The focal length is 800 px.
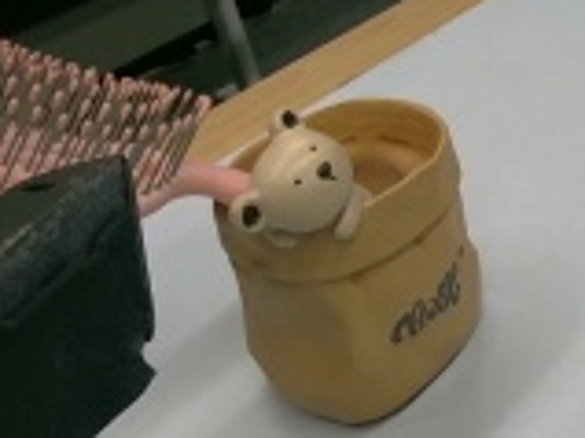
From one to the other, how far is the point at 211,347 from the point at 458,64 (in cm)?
23.6

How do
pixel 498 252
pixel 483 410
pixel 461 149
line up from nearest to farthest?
pixel 483 410
pixel 498 252
pixel 461 149

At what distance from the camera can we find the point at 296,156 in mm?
208

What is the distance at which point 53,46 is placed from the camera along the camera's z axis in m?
1.755

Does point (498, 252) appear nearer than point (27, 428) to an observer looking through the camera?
No

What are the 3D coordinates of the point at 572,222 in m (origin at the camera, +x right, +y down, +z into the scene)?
(0.114, 0.001, 0.314)

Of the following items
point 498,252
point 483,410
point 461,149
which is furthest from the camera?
point 461,149

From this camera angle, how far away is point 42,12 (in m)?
1.811

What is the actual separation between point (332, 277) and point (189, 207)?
19.0 centimetres

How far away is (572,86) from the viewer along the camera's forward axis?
40.2 centimetres

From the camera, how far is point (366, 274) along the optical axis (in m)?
0.231

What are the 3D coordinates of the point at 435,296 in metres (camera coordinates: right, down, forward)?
(0.046, 0.024, 0.249)

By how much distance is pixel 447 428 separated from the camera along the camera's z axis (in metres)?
0.249

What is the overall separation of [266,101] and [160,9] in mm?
1405

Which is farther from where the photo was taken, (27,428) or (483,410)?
(483,410)

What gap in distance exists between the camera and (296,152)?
0.686 feet

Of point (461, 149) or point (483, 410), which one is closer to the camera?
point (483, 410)

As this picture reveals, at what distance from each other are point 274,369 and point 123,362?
0.173 metres

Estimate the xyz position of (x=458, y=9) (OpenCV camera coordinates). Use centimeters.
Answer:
(12.3, -15.5, 57.9)

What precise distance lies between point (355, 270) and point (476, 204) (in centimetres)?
13.2

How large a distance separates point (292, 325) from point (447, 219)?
5.7 centimetres

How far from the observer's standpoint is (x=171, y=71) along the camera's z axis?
229.3 cm

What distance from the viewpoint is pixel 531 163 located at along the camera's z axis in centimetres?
35.6
